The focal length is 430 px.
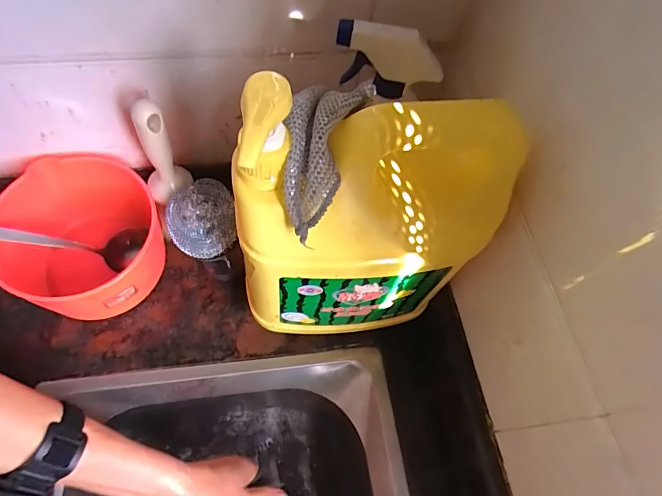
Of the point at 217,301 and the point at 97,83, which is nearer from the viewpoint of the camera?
the point at 97,83

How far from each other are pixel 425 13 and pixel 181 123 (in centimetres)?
27.6

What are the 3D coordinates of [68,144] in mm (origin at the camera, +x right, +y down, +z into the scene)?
(-303, -120, 469)

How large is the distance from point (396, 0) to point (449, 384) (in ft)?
1.266

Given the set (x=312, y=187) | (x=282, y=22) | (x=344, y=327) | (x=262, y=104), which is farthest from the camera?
(x=344, y=327)

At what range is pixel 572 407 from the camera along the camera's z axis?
316 mm

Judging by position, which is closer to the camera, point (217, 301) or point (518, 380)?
point (518, 380)

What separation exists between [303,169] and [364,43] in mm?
143

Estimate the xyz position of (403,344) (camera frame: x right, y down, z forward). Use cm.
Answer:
(8.2, 11.1, 50.1)

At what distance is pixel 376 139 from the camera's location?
0.888ft

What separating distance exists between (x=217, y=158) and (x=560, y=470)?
18.19 inches

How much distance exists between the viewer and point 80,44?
1.173 feet

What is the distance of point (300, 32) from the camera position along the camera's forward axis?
391mm

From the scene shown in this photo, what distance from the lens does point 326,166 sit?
270 millimetres

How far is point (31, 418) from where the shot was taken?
320 mm

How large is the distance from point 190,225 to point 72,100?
17.4 cm

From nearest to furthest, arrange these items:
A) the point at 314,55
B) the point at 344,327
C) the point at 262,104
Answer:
the point at 262,104
the point at 314,55
the point at 344,327

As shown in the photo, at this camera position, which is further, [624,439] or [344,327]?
[344,327]

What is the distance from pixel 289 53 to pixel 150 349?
1.173 ft

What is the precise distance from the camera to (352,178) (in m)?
0.277

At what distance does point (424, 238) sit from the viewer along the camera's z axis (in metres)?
0.312

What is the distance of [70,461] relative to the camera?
33.3cm

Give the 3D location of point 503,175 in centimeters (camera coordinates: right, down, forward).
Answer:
(12.0, -5.1, 31.0)
